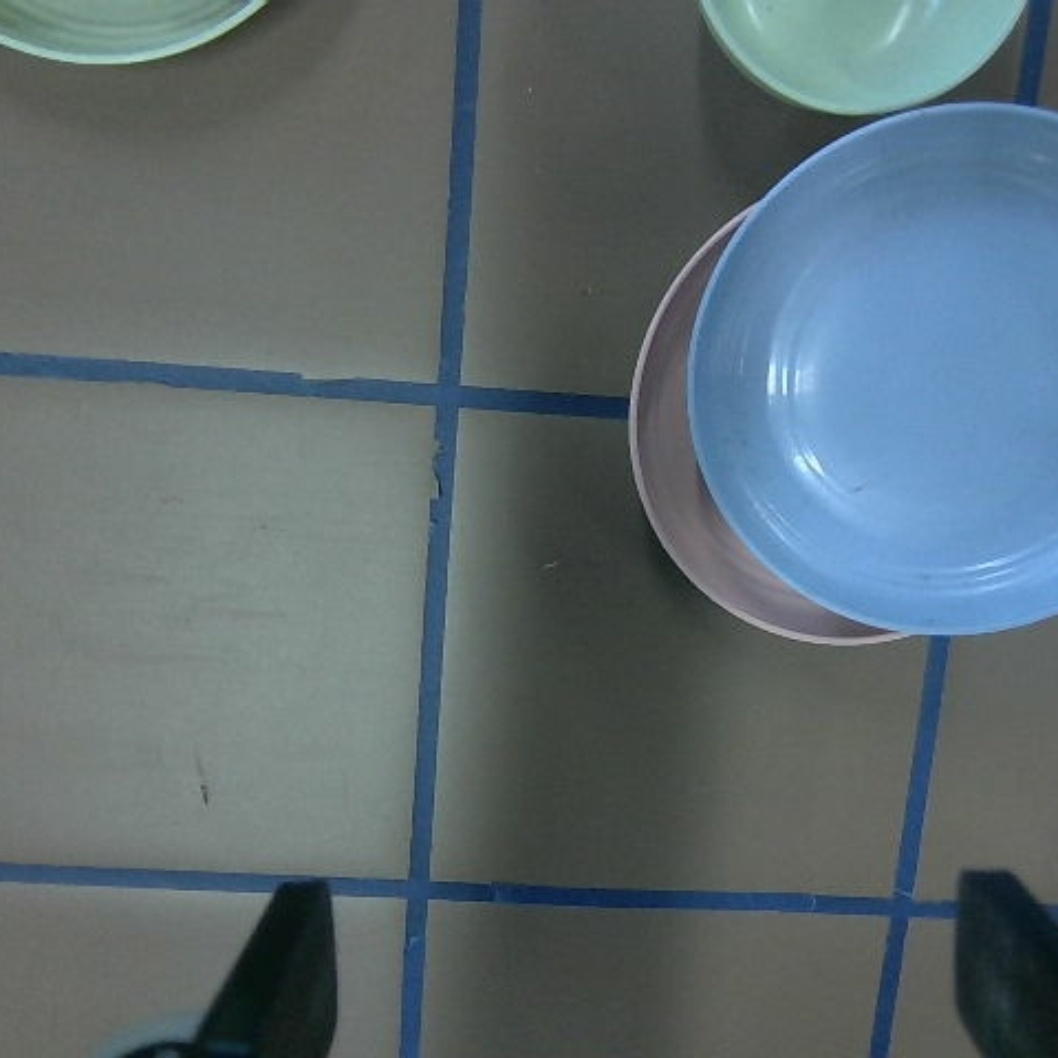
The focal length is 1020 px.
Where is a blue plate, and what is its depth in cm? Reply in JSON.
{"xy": [962, 329], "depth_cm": 39.0}
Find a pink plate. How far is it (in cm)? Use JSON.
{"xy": [702, 545], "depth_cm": 46.2}
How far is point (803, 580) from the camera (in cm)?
40.3
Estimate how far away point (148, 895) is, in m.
0.49
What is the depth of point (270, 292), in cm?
44.8
